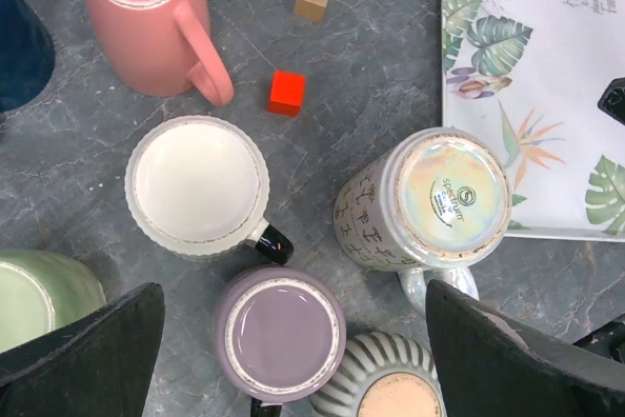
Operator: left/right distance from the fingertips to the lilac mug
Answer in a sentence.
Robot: My estimate is 0.009 m left.
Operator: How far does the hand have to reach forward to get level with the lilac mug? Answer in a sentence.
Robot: I'd say 0.054 m.
